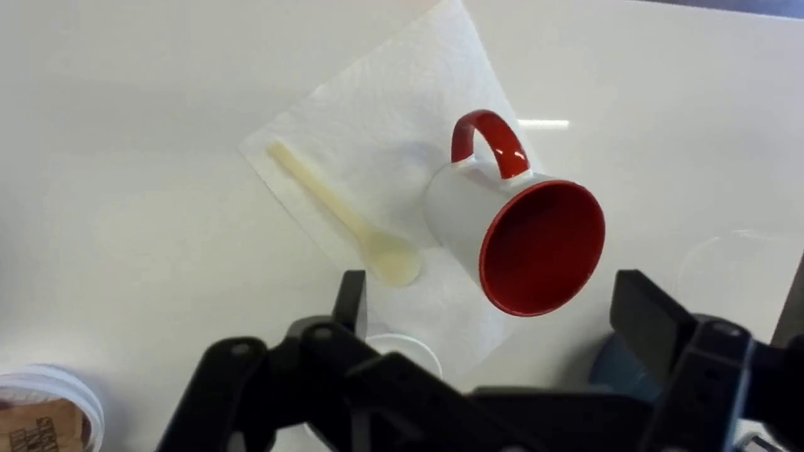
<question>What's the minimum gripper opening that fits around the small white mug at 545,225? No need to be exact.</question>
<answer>7cm.</answer>
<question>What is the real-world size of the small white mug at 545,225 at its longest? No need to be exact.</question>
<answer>13cm.</answer>
